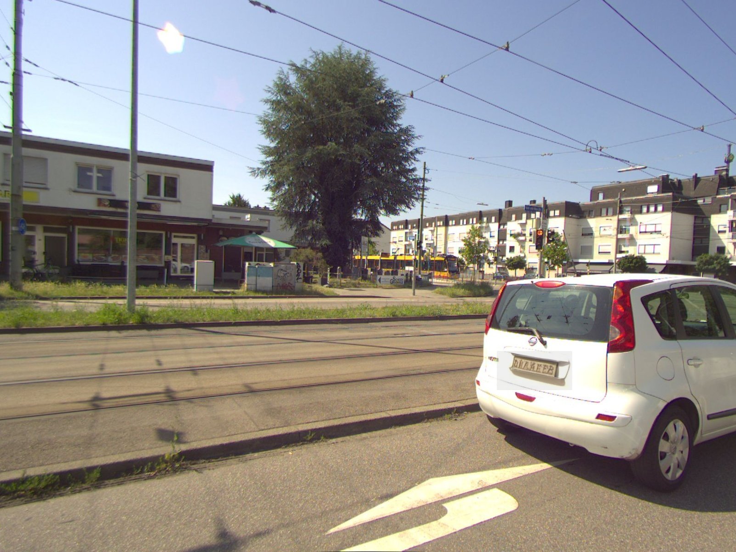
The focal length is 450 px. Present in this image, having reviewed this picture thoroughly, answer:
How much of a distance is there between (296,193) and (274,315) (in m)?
26.2

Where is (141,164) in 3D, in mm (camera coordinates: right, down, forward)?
(-12390, -5851, 24934)

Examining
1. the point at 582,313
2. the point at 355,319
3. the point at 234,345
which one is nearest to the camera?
the point at 582,313

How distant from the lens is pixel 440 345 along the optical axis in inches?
349

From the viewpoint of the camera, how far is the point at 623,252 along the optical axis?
61114 millimetres

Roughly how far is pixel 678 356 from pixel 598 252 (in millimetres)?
73808

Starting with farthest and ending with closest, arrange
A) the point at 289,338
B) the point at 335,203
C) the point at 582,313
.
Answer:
the point at 335,203 → the point at 289,338 → the point at 582,313

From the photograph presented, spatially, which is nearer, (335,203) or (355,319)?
(355,319)

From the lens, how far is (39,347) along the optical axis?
7177mm

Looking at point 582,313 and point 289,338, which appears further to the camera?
point 289,338

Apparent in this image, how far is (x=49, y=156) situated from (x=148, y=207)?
4934 mm

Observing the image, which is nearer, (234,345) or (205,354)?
(205,354)

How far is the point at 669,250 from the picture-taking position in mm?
62062

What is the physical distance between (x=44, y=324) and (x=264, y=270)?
14.0m

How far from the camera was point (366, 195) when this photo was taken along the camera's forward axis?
117 feet

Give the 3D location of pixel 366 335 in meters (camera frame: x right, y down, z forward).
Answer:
(-0.02, 1.20, 9.49)

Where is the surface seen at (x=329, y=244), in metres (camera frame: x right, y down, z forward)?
(-3.25, -2.49, 37.60)

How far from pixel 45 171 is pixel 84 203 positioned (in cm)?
216

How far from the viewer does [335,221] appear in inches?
1464

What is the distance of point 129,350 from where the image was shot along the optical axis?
23.6 ft

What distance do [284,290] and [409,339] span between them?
1433cm

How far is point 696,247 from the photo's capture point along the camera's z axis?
6356cm

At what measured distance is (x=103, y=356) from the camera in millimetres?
6786
